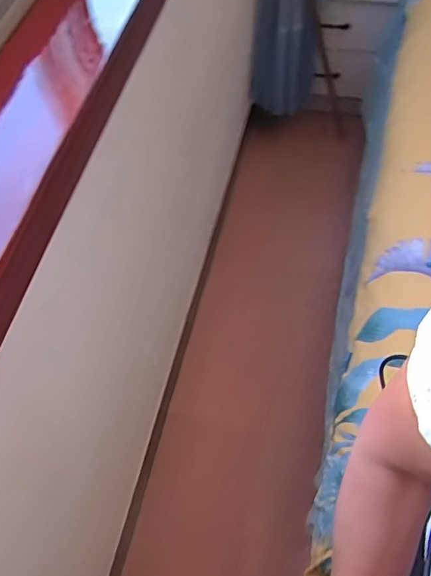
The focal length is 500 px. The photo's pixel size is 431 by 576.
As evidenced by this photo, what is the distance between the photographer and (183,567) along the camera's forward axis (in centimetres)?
131.1

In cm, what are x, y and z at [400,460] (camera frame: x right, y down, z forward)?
(13.5, 13.0, 34.7)

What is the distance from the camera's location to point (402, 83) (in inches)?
48.08

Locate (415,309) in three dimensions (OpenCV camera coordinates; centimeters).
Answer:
(37.6, 5.8, 95.5)

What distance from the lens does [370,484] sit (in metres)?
0.360

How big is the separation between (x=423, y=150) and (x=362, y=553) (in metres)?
1.157

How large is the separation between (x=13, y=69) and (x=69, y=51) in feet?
0.627

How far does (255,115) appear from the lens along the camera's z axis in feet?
6.872

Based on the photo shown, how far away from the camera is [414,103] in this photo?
1.237 m

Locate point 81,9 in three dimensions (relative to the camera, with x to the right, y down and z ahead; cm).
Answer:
(-21.8, -42.8, 91.5)

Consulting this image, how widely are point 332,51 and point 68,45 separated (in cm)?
115.0

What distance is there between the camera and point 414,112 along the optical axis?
4.102 ft

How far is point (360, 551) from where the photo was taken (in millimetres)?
360

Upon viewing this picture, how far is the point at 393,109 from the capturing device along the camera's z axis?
1246mm

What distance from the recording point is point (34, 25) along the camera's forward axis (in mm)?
790
